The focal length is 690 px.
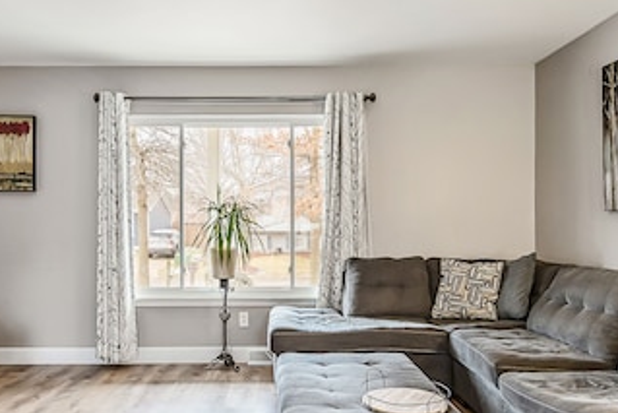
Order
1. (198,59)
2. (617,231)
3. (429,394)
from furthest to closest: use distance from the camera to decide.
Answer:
(198,59) → (617,231) → (429,394)

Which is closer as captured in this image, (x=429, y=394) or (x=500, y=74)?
(x=429, y=394)

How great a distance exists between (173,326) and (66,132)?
1.82 metres

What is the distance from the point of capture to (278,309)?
5.31m

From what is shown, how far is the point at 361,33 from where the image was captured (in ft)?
15.8

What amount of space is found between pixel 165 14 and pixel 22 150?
7.02ft

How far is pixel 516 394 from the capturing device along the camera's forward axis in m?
3.11

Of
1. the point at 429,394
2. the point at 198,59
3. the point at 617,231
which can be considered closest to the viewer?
the point at 429,394

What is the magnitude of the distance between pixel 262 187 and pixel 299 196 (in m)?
0.32

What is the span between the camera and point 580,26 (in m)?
4.65

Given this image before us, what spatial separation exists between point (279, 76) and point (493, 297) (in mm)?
2480

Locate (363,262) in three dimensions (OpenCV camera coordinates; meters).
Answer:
(0.42, 0.44, 5.28)

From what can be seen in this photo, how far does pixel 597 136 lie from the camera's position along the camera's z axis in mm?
4629

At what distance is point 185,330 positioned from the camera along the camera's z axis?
578 centimetres

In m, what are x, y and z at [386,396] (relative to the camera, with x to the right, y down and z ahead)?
(0.32, 0.79, 2.84)

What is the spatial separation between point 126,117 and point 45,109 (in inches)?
27.2

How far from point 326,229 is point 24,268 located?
8.27 ft

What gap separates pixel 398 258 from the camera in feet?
17.9

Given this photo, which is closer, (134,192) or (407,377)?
(407,377)

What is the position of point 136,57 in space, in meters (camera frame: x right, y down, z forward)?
(-1.34, -1.15, 5.52)

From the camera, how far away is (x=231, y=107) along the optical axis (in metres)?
5.83

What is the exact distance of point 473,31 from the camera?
15.6 ft

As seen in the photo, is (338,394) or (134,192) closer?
(338,394)
